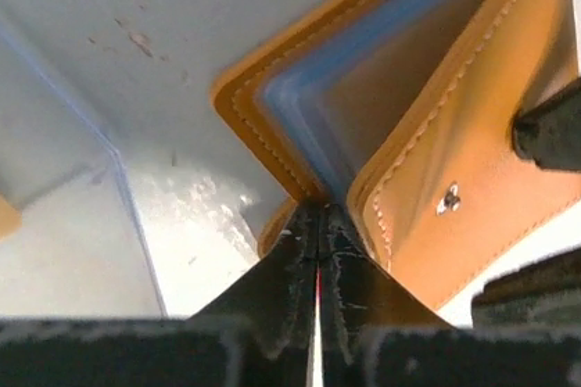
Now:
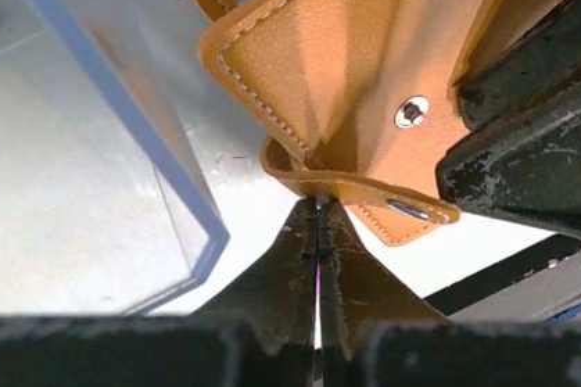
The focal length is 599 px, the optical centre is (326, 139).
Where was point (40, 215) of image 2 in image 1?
hidden
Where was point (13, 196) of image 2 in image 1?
hidden
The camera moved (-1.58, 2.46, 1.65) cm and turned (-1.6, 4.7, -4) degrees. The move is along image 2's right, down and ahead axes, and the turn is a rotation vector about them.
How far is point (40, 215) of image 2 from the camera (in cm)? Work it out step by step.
In image 1: hidden, so can't triangulate
Estimated depth ≈ 13.0 cm
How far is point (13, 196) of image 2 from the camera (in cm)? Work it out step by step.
In image 1: hidden, so can't triangulate
Estimated depth ≈ 12.4 cm
